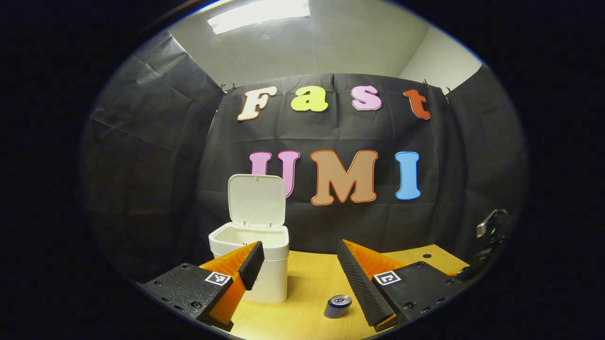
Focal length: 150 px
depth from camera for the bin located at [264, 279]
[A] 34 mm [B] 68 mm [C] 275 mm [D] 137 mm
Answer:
[C]
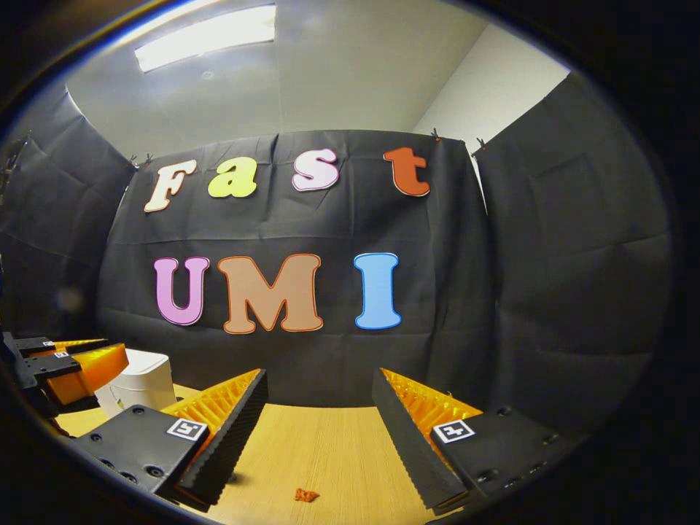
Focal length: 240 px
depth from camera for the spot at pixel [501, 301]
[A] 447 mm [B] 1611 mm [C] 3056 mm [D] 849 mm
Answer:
[D]
